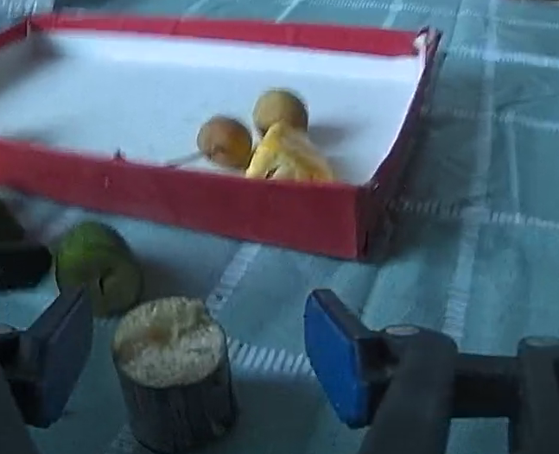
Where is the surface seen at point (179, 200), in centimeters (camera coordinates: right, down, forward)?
(-4.2, -1.1, 26.8)

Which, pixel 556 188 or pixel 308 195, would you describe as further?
pixel 556 188

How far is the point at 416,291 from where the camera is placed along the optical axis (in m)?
0.25

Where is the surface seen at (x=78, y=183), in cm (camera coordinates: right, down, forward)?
(-9.1, -1.9, 28.3)

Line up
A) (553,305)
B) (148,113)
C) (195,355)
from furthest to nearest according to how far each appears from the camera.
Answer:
(148,113)
(553,305)
(195,355)

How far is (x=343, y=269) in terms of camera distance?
25.7 cm

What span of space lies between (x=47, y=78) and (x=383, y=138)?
0.25 meters

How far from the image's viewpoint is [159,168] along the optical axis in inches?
10.24

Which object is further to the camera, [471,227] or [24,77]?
[24,77]

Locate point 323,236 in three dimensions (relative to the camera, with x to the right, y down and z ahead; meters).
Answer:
(0.018, 0.004, 0.256)

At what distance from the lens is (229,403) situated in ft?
0.61

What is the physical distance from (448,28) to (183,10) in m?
0.24

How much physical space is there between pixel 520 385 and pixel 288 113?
0.26 m

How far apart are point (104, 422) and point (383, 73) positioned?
0.936 ft

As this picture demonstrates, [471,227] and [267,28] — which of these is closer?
[471,227]

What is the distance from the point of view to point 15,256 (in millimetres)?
218

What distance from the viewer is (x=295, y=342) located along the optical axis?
0.23m

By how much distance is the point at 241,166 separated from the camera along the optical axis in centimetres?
31.9

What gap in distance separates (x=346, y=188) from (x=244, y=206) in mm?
44

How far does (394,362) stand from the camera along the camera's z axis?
95mm

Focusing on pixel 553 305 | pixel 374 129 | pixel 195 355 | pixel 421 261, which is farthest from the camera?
pixel 374 129

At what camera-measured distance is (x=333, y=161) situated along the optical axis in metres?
0.33

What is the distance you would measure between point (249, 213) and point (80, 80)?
23.0 cm
